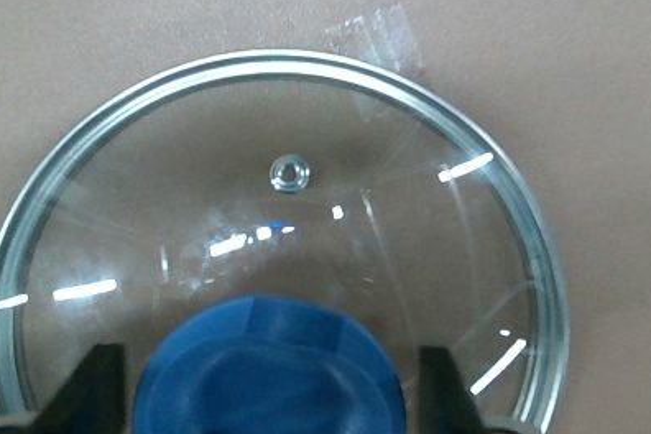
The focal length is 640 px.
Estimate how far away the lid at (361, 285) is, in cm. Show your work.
Physical span ≈ 16.5 cm
Edges: (19, 196), (566, 339)
Apparent span = √((566 - 19)² + (339 - 196)²) = 565 px
Depth = focal length · physical span / apparent span = 640 · 16.5 / 565 = 18.7 cm
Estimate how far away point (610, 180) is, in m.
0.190
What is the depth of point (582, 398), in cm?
19.5
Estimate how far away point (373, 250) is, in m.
0.188
